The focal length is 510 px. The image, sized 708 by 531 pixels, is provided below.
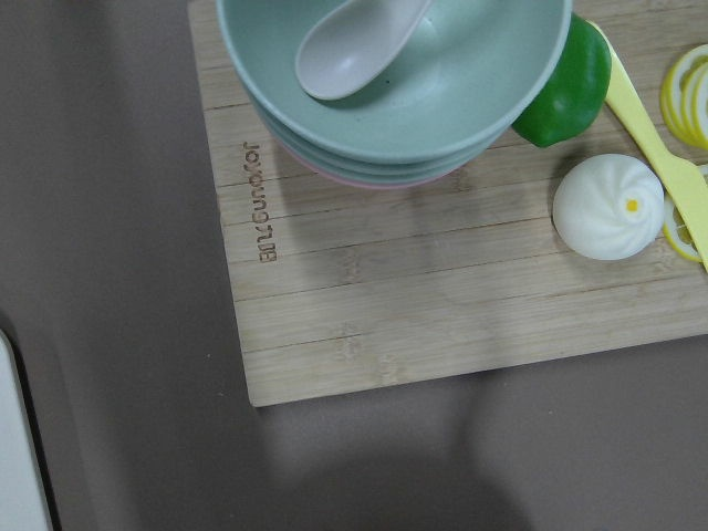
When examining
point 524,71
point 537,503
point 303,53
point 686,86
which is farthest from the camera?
point 537,503

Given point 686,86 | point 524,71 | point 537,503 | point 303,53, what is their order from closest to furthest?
point 524,71
point 303,53
point 686,86
point 537,503

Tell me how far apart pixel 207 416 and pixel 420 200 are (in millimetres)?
184

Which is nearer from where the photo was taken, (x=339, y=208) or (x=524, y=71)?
(x=524, y=71)

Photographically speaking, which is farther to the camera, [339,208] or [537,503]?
[537,503]

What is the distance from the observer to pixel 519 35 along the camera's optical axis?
218 millimetres

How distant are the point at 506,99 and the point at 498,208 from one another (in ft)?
0.346

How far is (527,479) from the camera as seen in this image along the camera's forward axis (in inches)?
12.73

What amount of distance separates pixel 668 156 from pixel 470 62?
0.145 m

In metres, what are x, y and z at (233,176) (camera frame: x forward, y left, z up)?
(0.294, 0.070, 0.050)

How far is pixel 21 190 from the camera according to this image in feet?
1.002

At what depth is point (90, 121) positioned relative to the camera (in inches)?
12.05

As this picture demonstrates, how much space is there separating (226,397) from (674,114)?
31.6 centimetres

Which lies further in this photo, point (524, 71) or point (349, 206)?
point (349, 206)

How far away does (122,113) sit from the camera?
30.7cm

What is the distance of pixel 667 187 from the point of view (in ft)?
0.975

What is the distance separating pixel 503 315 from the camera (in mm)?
304

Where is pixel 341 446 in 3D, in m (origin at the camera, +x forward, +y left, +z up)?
(0.318, 0.009, -0.113)

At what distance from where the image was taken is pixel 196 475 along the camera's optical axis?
31.5 centimetres

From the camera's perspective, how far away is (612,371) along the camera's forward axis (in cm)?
32.3

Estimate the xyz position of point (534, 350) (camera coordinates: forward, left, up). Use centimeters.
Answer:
(30.6, -10.7, -5.2)

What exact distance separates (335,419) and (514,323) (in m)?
0.124

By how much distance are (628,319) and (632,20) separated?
0.178m
